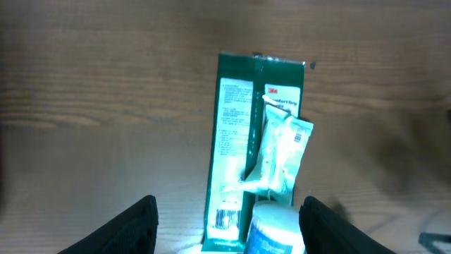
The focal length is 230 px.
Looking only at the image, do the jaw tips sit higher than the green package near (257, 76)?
no

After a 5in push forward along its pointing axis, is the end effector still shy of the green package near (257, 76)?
yes

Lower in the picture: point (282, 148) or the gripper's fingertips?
the gripper's fingertips

